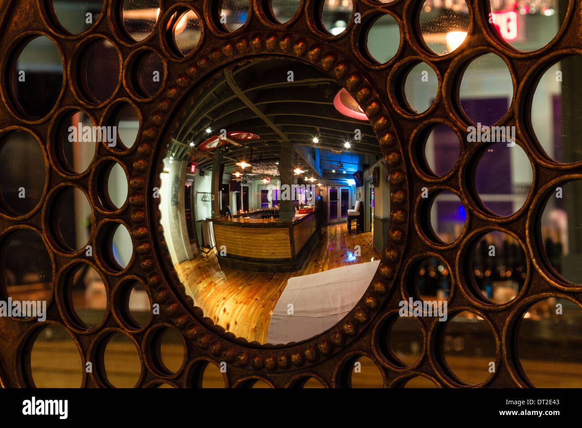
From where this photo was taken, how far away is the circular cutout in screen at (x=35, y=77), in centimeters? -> It's 30.1cm away.
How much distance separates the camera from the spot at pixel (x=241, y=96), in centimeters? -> Its depth is about 25.0cm.
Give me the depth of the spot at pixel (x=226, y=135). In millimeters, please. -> That's 257mm.
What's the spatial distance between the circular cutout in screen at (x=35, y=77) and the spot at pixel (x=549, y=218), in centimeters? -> Around 39.2cm, point to point.
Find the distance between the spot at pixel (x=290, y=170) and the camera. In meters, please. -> It's about 0.249m away.
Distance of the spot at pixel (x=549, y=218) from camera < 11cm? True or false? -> false
